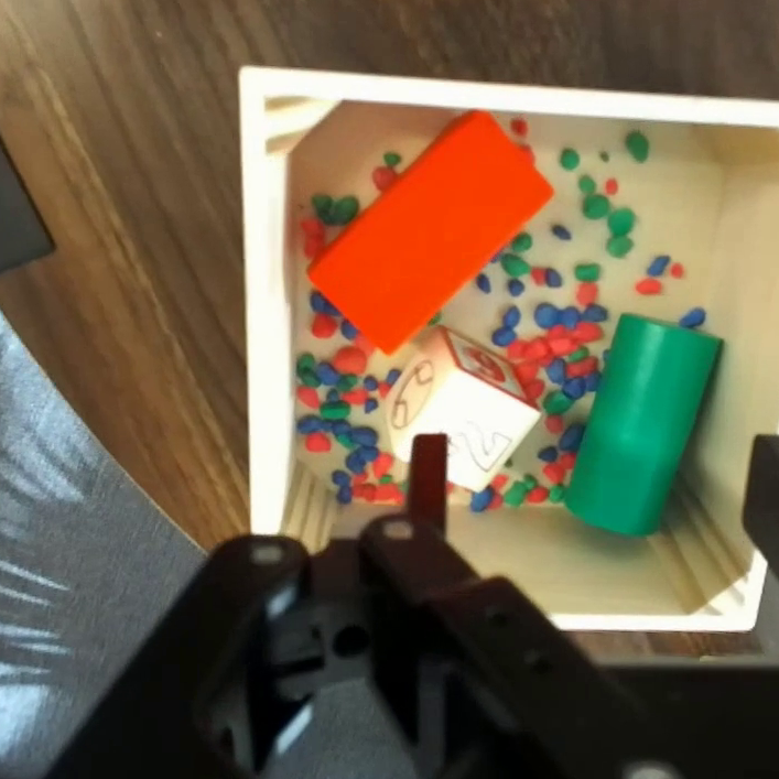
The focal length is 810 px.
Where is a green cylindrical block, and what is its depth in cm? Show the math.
Location: (645, 425)
Edge pixels: (605, 530), (673, 324)
Apparent span = √((673 − 605)² + (530 − 324)²) = 217 px
Real span ≈ 6.4 cm
Distance from the camera = focal length × real span / apparent span = 810 × 6.4 / 217 = 23.9 cm
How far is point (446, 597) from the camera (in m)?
0.099
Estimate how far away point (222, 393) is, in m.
0.247
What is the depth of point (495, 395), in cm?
22.0
